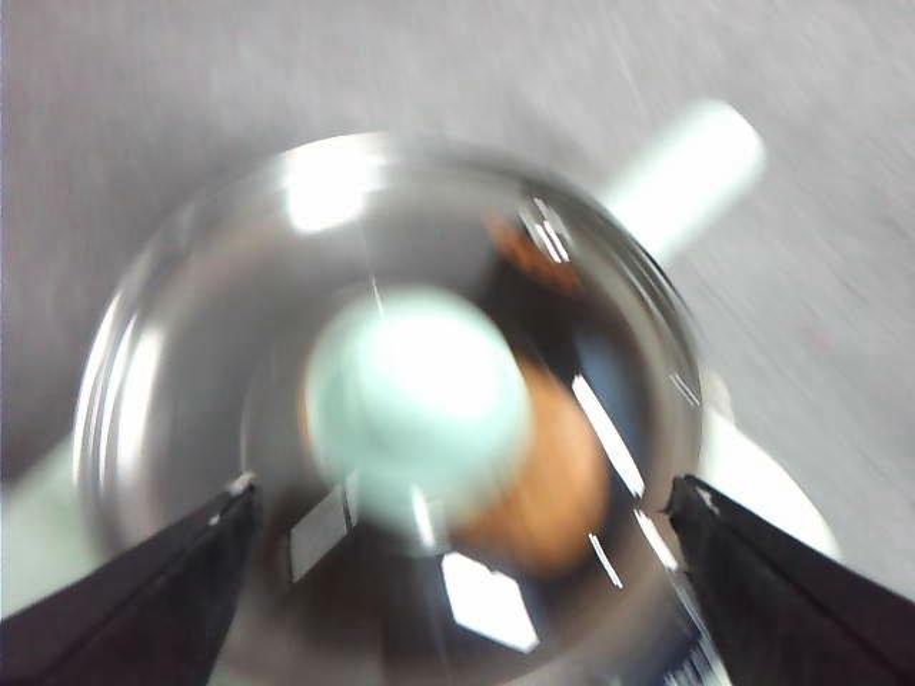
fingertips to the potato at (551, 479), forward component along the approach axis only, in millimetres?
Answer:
47 millimetres
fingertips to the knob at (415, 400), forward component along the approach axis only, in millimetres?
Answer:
18 millimetres
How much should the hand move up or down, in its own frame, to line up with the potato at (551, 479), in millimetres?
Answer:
25 millimetres down
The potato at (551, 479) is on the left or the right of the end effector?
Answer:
right
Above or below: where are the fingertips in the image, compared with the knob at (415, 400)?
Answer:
below
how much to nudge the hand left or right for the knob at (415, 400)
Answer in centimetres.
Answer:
1.2 centimetres left
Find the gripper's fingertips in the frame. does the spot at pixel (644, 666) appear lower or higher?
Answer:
lower
